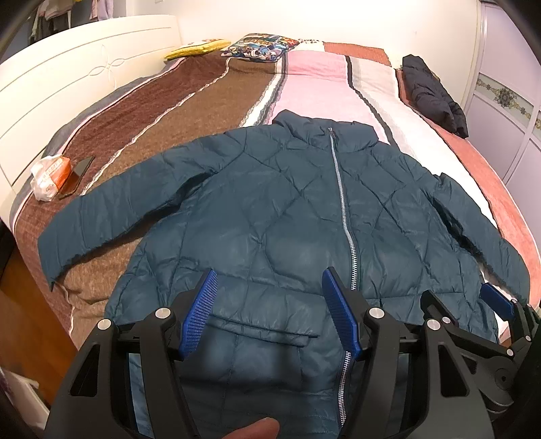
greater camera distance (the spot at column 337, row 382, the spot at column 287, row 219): spot at column 287, row 219
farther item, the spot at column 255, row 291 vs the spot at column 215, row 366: spot at column 255, row 291
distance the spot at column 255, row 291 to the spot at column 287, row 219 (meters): 0.095
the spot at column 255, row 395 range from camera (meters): 0.136
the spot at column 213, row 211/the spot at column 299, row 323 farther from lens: spot at column 213, row 211
